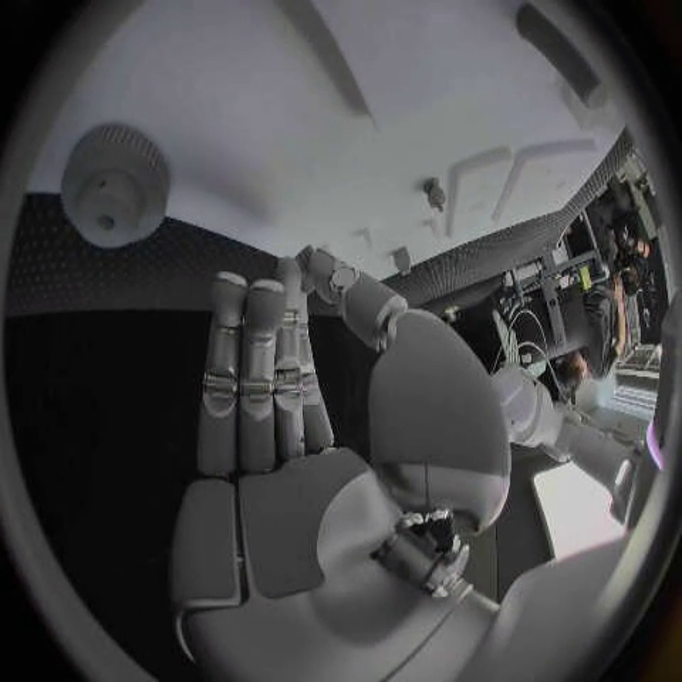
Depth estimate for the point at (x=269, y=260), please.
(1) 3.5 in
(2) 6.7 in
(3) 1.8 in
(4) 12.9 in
(2) 6.7 in

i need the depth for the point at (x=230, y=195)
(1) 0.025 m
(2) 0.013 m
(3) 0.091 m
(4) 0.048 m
(3) 0.091 m

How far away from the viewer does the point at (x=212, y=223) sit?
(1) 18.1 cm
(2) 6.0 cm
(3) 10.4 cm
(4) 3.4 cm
(3) 10.4 cm

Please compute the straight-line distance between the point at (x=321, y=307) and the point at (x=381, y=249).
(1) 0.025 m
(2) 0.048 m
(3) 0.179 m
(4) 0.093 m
(3) 0.179 m

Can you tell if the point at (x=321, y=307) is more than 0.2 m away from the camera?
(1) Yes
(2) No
(1) Yes

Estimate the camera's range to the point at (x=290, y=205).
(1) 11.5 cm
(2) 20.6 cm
(1) 11.5 cm

